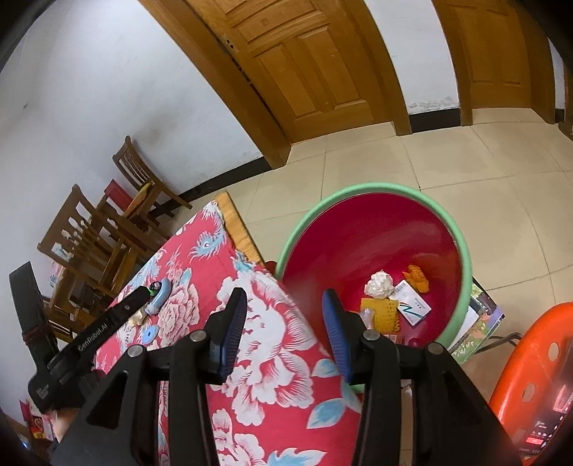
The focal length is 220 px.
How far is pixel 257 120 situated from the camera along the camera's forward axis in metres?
1.28

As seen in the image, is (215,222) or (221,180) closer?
(215,222)

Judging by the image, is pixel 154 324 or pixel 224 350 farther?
pixel 154 324

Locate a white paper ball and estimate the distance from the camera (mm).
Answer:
[379,284], 383 mm

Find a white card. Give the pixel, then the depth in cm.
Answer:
(412,308), 35.2 cm

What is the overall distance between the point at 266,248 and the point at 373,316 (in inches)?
31.04

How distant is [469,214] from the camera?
643 millimetres

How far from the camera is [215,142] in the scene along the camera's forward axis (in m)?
1.43

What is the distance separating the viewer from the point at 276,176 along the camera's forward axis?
58.13 inches

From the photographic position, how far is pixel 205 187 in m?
1.83

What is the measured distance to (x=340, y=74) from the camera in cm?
105.7

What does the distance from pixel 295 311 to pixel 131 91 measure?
1824mm

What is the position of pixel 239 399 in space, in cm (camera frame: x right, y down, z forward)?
(-4.6, 16.2, 17.4)

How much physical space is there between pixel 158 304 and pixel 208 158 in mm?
1484

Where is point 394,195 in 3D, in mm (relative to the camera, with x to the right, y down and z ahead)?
(140, -53, 253)

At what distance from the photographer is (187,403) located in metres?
0.05

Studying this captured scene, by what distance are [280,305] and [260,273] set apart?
2.05 inches

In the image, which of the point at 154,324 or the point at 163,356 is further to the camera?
the point at 154,324

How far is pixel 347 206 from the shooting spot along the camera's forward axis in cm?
29.9

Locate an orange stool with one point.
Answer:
(529, 380)
